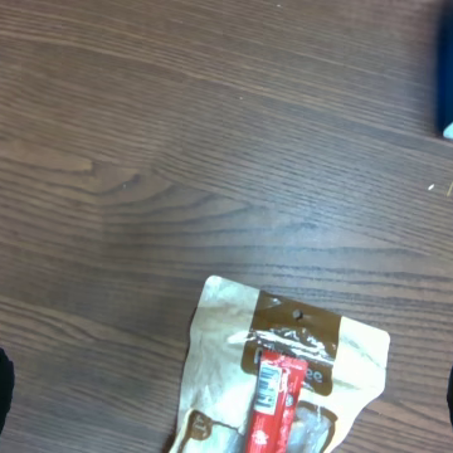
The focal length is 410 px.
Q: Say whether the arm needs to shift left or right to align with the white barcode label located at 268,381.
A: right
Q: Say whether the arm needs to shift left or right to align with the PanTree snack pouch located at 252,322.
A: right
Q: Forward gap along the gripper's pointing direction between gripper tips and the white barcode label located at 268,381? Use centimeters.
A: 15.2 cm
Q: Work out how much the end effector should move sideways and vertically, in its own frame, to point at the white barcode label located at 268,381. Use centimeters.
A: right by 3.3 cm, down by 16.5 cm
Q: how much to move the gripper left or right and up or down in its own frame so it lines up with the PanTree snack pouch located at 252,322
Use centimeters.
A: right by 2.2 cm, down by 14.0 cm
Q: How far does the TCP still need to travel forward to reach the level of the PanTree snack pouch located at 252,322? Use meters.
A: 0.190 m
